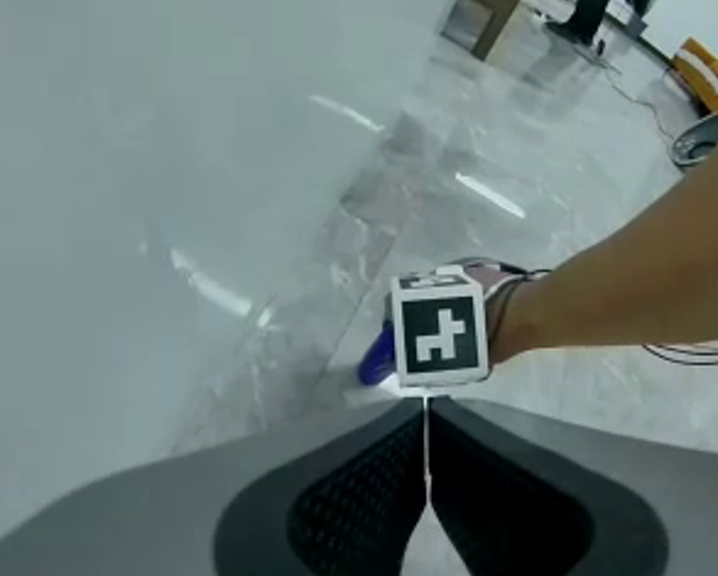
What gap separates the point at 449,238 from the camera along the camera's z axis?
71.2 cm

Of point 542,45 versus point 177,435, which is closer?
point 177,435

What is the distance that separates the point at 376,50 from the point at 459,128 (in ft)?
2.159

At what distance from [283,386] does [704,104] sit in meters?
4.115

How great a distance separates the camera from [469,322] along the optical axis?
0.254 m

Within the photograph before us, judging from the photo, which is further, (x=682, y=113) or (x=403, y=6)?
(x=682, y=113)

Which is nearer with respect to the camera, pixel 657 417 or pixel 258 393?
pixel 258 393

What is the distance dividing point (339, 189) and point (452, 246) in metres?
0.248

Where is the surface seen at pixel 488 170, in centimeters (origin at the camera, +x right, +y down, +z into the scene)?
(32.5, -29.3, 86.0)

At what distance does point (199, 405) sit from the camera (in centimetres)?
46.4

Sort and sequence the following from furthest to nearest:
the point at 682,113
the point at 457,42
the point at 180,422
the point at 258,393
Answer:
the point at 682,113 > the point at 457,42 > the point at 258,393 > the point at 180,422

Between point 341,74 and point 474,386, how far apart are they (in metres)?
0.495

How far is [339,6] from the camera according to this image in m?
0.204

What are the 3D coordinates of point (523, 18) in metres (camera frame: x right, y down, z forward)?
(1.013, -1.700, 1.803)

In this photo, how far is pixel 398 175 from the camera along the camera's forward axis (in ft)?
2.490

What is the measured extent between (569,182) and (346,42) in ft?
3.121

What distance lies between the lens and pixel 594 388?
63.4cm

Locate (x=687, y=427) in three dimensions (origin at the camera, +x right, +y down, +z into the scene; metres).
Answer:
(0.717, 0.355, 0.641)

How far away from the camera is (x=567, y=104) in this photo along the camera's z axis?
4.141 ft

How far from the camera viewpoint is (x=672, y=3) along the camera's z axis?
279.0 cm

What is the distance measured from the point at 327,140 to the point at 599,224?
0.876 m

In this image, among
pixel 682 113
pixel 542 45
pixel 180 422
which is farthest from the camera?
pixel 682 113

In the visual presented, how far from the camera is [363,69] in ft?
1.123
